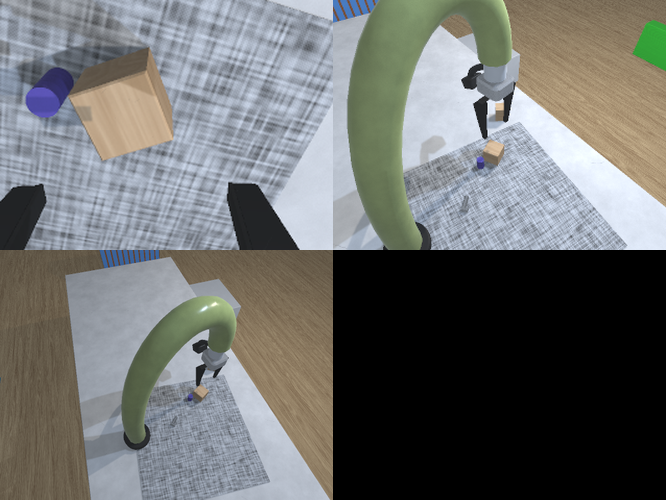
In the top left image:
The cube at (123, 104): how far in front of the fingers, along the direction the hand points? Give it in cm.
=> approximately 6 centimeters
Which way is the cylinder at (49, 93) from the hand, and how far along each of the hand's axes? Give it in cm.
=> 5 centimeters to the left, then 1 centimeter up, then 7 centimeters forward
Please report the left/right offset of the cube at (123, 104) from the gripper. Give it in cm.
=> 1 centimeter to the left
